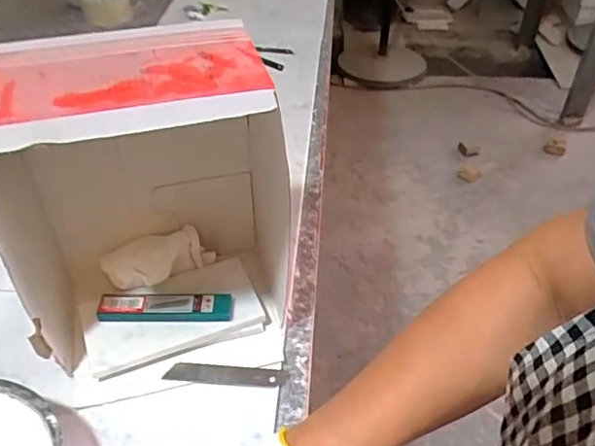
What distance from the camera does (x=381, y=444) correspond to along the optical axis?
31.8 centimetres

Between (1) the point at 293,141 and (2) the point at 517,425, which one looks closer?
(2) the point at 517,425

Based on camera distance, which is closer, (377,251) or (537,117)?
(377,251)

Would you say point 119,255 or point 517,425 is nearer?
point 517,425

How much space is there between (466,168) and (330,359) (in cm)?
102.9

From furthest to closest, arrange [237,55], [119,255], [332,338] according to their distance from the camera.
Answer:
1. [332,338]
2. [119,255]
3. [237,55]

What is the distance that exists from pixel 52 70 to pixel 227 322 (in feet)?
0.796

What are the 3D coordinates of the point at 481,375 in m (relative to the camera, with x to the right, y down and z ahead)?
(0.108, 0.090, 0.331)

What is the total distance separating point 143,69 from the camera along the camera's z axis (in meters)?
0.370

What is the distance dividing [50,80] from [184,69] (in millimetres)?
86

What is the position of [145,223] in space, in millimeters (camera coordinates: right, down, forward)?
(-146, 0, 542)

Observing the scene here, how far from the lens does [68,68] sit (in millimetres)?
377

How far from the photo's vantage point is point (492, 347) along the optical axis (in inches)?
13.08

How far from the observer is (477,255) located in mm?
1782

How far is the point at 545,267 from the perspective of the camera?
0.341 m

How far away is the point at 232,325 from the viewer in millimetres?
493

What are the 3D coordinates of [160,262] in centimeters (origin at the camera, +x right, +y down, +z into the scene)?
(-12.4, 3.6, 51.2)

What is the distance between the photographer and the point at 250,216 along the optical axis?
0.571 meters

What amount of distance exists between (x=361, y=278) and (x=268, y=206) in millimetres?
1138

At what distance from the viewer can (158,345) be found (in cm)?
47.3

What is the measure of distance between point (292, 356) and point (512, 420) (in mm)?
265

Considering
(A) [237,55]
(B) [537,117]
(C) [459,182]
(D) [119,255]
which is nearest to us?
(A) [237,55]

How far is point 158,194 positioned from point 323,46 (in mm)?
616
